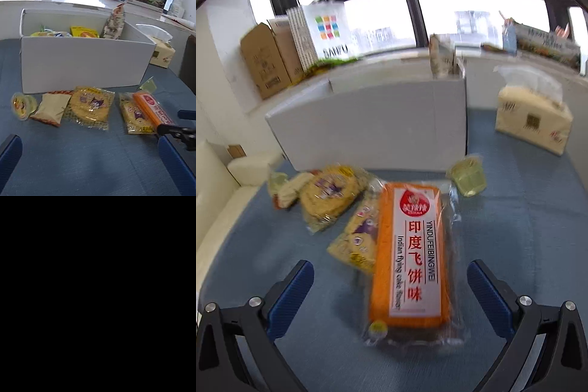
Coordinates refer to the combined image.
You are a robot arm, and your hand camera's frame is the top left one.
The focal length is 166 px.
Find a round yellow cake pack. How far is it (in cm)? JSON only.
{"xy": [91, 106], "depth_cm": 29.6}
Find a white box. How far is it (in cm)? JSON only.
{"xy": [83, 60], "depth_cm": 30.6}
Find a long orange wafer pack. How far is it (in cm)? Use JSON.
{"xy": [151, 106], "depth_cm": 31.0}
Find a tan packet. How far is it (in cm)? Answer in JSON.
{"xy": [51, 108], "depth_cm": 27.1}
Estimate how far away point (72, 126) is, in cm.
27.5
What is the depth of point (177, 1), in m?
0.798
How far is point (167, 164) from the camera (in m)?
0.092
